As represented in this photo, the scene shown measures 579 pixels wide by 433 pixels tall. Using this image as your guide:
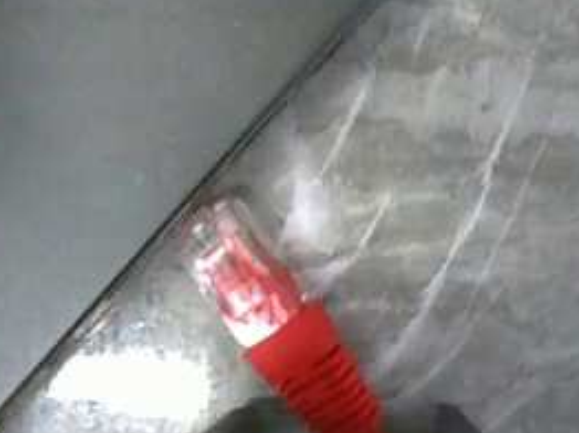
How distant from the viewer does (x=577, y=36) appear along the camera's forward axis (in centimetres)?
13.4

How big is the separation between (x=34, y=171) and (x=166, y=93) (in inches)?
0.82

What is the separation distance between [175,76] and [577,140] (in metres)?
0.06

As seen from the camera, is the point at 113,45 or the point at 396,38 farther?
the point at 396,38

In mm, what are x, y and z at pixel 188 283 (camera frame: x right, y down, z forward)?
(-16, 11, 147)

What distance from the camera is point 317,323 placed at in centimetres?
13.7

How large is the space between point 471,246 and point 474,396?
0.086 ft

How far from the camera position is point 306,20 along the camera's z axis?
4.53 inches

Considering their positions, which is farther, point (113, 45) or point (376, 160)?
point (376, 160)

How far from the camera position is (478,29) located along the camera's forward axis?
0.446 feet

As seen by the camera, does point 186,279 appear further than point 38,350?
Yes

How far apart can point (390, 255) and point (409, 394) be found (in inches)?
0.97

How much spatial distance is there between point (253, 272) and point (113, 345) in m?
0.03

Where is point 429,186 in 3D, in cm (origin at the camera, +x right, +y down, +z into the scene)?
(2.3, -0.5, 14.0)

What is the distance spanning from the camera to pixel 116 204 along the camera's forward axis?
0.395 feet

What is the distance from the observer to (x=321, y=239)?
0.470ft

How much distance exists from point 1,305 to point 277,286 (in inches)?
1.58

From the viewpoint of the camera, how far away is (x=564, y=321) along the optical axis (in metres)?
0.14

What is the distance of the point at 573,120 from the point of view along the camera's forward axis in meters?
0.14

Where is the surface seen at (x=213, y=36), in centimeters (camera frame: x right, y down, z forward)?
(-0.9, -2.3, 11.6)

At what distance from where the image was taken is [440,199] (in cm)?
14.0
